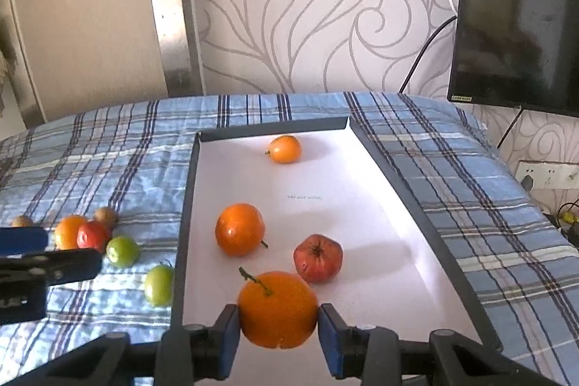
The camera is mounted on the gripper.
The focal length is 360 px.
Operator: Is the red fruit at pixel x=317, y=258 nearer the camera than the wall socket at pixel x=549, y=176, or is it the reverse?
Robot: red fruit
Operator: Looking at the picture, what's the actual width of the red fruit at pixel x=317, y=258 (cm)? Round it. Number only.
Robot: 3
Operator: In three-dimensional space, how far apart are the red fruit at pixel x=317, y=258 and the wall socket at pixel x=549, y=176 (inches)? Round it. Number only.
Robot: 35
